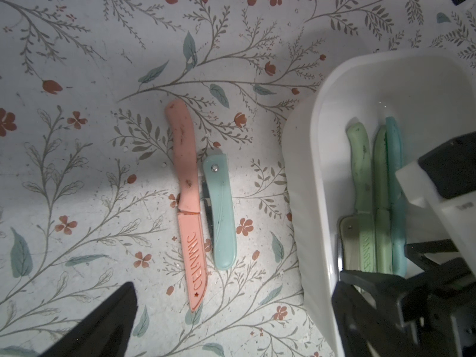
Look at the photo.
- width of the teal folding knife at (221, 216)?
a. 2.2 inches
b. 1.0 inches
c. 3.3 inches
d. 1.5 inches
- b. 1.0 inches
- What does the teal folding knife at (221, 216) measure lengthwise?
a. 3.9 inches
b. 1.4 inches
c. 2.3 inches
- a. 3.9 inches
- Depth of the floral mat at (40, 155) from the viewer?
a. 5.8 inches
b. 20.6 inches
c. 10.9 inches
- a. 5.8 inches
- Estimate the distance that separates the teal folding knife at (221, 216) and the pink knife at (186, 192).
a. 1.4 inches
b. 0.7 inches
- a. 1.4 inches
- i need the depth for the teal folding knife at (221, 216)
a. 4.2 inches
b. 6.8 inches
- b. 6.8 inches
